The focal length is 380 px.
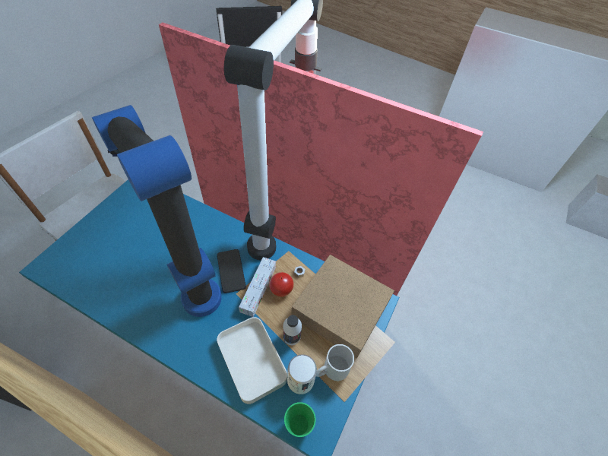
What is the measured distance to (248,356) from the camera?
1.080 m

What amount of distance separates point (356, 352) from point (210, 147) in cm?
108.8

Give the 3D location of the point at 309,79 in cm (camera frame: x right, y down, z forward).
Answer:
(1.8, -45.9, 116.9)

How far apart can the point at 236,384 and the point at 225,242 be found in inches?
18.89

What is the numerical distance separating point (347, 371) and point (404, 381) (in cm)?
105.5

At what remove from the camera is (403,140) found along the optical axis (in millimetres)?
1160

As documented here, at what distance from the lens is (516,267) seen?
2.338 metres

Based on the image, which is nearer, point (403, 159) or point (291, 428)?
point (291, 428)

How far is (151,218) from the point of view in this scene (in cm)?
136.2

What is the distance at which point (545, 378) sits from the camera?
6.359ft

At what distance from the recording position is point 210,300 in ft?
3.753

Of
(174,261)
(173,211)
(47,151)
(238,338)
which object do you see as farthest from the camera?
(47,151)

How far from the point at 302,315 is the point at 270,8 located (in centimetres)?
214.5

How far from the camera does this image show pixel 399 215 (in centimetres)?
139.9

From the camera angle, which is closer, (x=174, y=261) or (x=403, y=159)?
(x=174, y=261)

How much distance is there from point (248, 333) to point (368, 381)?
1.014 m

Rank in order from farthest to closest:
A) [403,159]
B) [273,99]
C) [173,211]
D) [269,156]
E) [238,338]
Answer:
[269,156] → [273,99] → [403,159] → [238,338] → [173,211]

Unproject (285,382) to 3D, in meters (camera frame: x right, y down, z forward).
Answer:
(-0.051, 0.422, 1.034)

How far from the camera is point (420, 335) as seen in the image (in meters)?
2.045

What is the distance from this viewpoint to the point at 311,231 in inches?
69.03

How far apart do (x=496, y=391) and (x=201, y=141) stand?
1.868 meters

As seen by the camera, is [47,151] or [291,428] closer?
[291,428]

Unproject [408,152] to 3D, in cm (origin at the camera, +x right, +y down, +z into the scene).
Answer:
(32.6, -23.6, 118.2)
